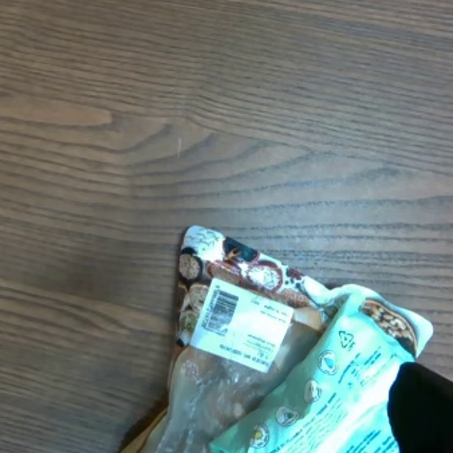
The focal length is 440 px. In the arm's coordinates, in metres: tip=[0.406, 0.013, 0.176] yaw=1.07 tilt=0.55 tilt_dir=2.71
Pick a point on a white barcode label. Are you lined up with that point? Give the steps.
White barcode label: pixel (244, 320)
Spot straight below the gripper: (185, 314)
Gap right in the image ≈ 0.033 m
Gap up in the image ≈ -0.004 m
Image right, in the arm's axes = (cos(yaw), sin(yaw)) = (cos(1.07), sin(1.07)) = (0.480, 0.877)
Image up, in the arm's axes = (-sin(yaw), cos(yaw)) = (-0.877, 0.480)
Move = gap right × image right + gap up × image up = 0.033 × (0.480, 0.877) + (-0.004) × (-0.877, 0.480) = (0.019, 0.027) m
New position = tip + move = (0.406, 0.013) + (0.019, 0.027) = (0.425, 0.040) m
Length of the move = √(0.019² + 0.027²) = 0.033 m
Lined up (within 0.02 m)? 0.033 ≥ 0.02, so no
